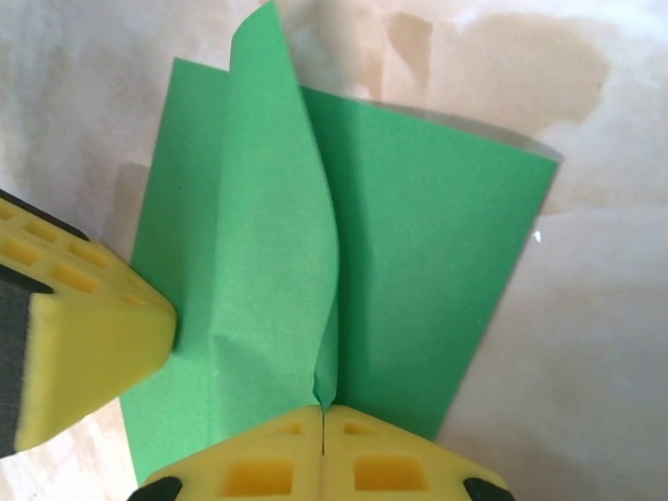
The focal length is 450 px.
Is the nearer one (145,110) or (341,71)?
(341,71)

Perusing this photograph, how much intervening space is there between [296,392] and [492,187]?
58 mm

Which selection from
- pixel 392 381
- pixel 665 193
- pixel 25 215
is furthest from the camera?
pixel 25 215

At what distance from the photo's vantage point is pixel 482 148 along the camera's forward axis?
0.078 m

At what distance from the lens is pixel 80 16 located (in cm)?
13.7

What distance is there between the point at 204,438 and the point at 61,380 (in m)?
0.041

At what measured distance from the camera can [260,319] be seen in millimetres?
100

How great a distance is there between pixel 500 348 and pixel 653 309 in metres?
0.023

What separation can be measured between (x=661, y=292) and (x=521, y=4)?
5.1cm

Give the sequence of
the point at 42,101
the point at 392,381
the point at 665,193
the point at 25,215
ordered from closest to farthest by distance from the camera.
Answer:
the point at 665,193 → the point at 392,381 → the point at 25,215 → the point at 42,101

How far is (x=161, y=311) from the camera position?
0.368ft

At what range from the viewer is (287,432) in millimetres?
79

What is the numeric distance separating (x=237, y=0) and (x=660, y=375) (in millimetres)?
112

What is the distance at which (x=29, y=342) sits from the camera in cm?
8.2

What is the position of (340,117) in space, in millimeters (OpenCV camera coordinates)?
(1, -27, 91)

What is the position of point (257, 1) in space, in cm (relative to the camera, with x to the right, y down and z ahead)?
(-1.7, -5.7, 10.3)

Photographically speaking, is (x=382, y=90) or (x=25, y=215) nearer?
(x=382, y=90)

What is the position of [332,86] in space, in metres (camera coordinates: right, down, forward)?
(0.000, -0.034, 0.094)

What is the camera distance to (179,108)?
0.379 ft

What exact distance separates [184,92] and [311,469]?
0.094 meters

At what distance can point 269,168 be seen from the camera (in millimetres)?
97

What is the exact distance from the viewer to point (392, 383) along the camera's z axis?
8.8 centimetres

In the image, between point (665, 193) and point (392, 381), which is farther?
point (392, 381)
